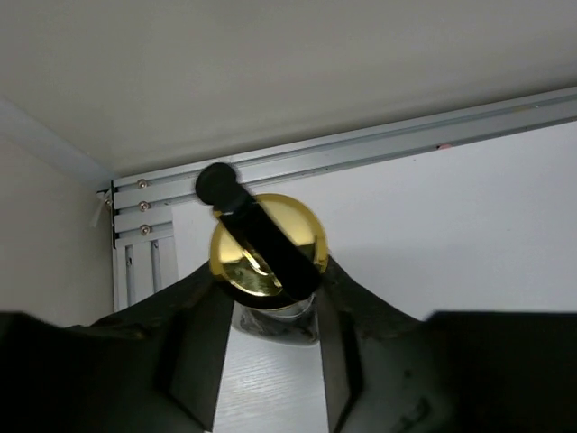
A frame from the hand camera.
Camera-to-spot at pixel column 191, row 52 range? A rough figure will do.
=> 11 inches.
Which of the spot at pixel column 227, row 401 or the spot at pixel column 13, row 269 is the shorter distance from the camera?
=> The spot at pixel column 13, row 269.
is the spot at pixel column 530, row 298 nearer to camera compared to the spot at pixel column 517, row 332
=> No.
please estimate depth for the spot at pixel column 91, row 170
A rough figure will do.
=> 16 inches.
